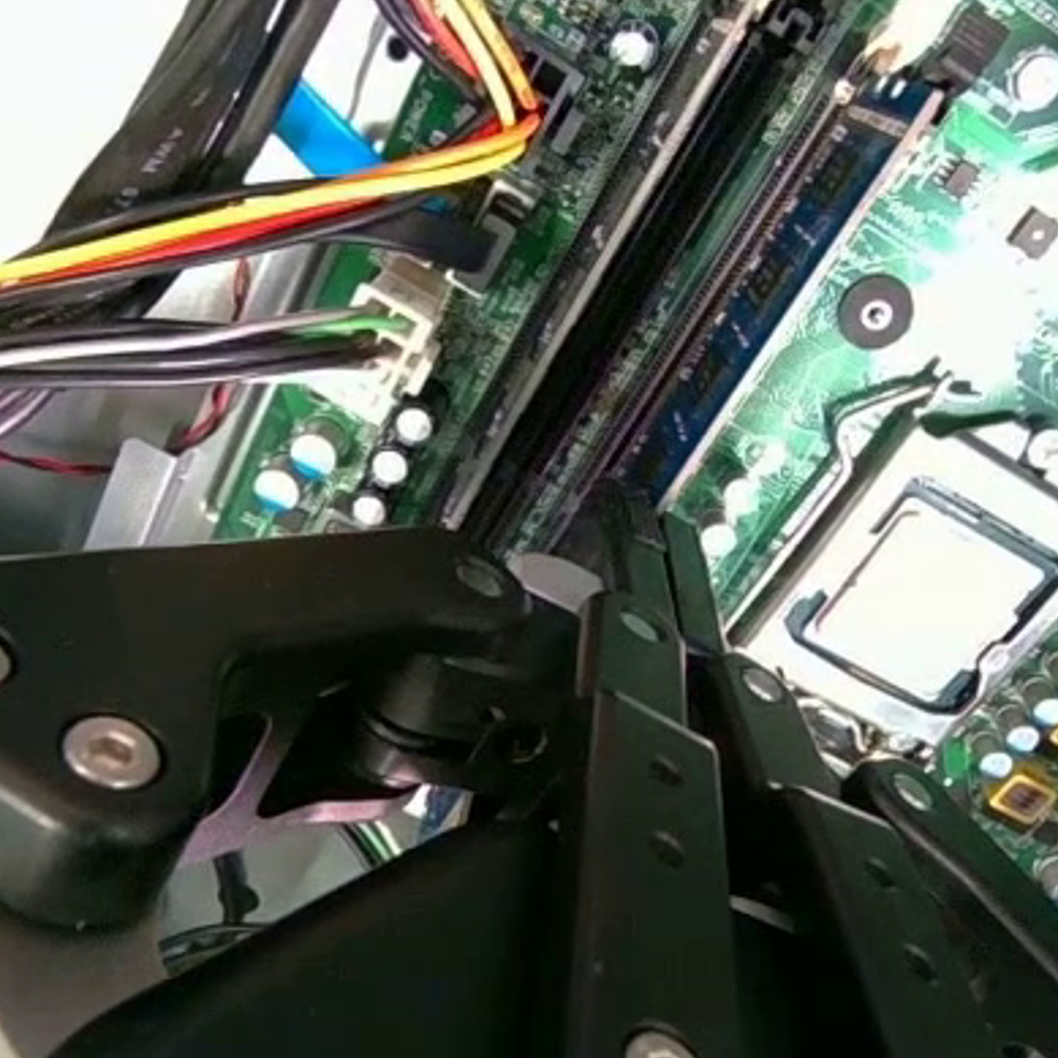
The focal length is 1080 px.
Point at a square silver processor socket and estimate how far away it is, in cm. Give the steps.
Pixel: (945, 561)
Edges: (829, 701), (1022, 462)
Size in pixels = sqrt((1022 - 829)^2 + (701 - 462)^2) = 307 px
Physical size ≈ 5.5 cm
Depth = focal length * physical size / size in pixels = 1080 * 5.5 / 307 = 19.3 cm
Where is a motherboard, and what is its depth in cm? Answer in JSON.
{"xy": [1029, 414], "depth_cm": 18.1}
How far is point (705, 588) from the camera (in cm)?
15.1
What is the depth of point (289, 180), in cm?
12.5
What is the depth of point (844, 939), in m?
0.09
